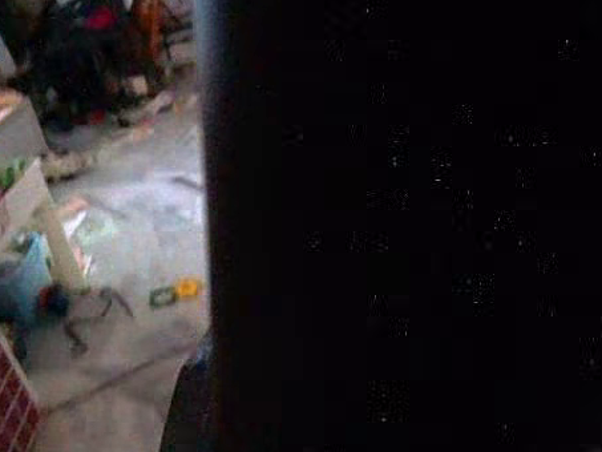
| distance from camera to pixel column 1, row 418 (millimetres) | 969 |
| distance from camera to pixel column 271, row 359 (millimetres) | 77 |
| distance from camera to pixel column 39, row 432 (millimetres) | 1089 |
